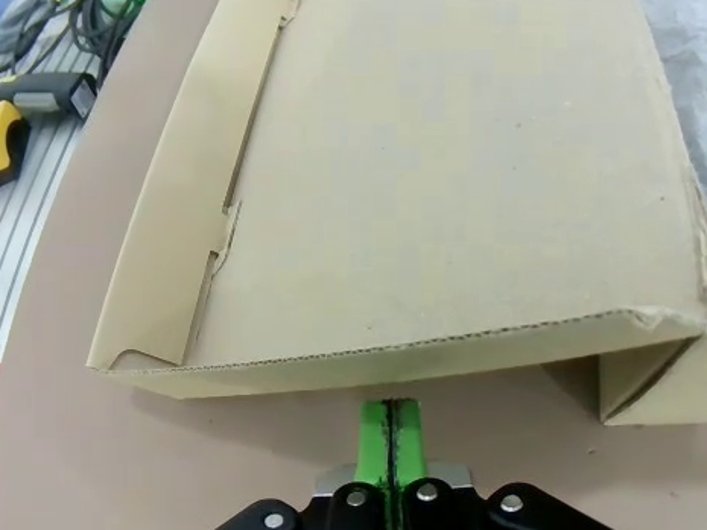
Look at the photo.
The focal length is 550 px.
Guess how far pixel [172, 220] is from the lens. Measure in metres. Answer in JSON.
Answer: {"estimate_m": 0.250}
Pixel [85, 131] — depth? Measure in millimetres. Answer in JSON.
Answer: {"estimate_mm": 343}
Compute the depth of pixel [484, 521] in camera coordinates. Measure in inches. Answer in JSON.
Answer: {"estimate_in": 3.7}
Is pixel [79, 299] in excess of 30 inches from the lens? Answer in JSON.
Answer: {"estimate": false}
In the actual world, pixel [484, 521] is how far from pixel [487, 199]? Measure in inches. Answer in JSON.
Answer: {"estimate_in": 3.1}
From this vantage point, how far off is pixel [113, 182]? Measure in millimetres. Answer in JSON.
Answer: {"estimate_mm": 313}
